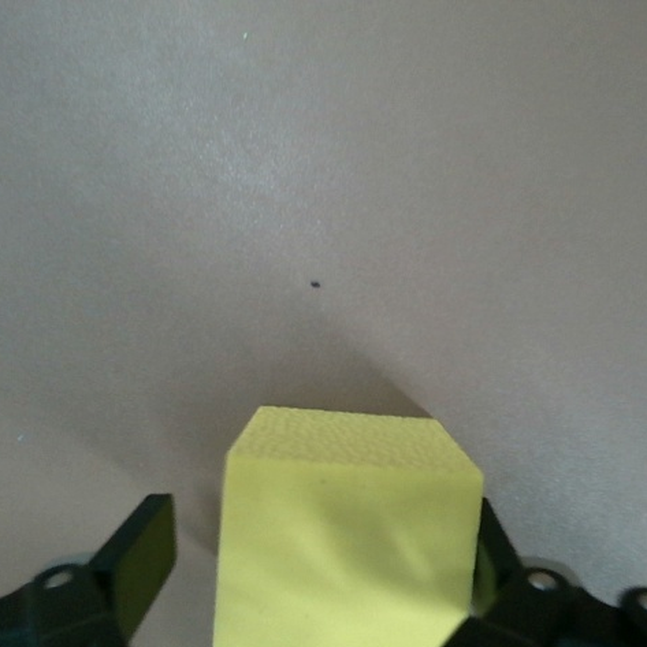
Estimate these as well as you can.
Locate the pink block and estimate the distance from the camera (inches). No pink block in view, so I can't say.
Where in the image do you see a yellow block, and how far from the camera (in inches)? (x=346, y=525), 5 in
